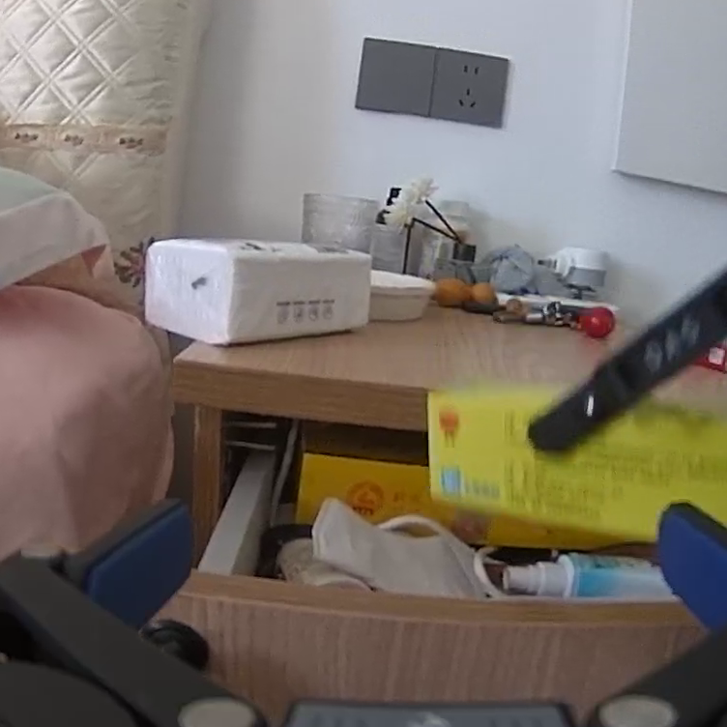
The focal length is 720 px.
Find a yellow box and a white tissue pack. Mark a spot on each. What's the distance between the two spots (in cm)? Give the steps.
Yellow box: at (377, 476), depth: about 41.9 cm
White tissue pack: at (205, 288), depth: about 41.3 cm
Gap across the image: about 15.2 cm
Depth gap = 41.9 - 41.3 = 0.6 cm
Straight-line distance = sqrt(gap across the image^2 + depth gap^2) = sqrt(15.2^2 + 0.6^2) = 15.2 cm
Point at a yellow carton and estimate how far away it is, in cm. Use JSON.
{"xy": [710, 454], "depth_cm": 24.4}
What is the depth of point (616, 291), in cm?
87.0
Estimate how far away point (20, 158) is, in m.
0.605
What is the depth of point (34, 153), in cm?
60.8
